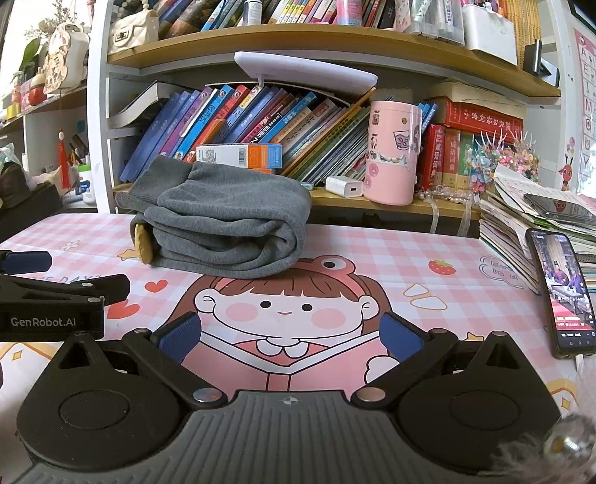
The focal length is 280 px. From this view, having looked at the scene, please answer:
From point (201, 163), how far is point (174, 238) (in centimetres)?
12.0

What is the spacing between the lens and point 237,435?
44 mm

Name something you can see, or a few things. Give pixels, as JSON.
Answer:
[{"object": "phone", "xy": [559, 290]}]

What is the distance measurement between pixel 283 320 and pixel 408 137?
323 millimetres

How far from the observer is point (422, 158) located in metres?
0.45

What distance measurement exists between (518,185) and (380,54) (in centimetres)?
34.2

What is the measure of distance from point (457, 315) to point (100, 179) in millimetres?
615

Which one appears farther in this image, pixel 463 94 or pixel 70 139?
pixel 70 139

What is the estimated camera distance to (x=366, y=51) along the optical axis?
1.321 ft

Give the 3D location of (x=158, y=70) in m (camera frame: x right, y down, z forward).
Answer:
(-0.286, -0.391, 0.472)

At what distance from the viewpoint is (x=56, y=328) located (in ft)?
0.28

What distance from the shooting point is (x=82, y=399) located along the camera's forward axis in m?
0.04

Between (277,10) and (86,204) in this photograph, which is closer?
(277,10)

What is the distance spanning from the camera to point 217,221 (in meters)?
0.26

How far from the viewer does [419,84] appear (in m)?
0.46

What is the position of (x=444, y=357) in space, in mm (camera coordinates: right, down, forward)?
(46, 33, 69)

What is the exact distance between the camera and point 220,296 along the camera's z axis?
0.833 feet

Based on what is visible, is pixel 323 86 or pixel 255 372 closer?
pixel 255 372
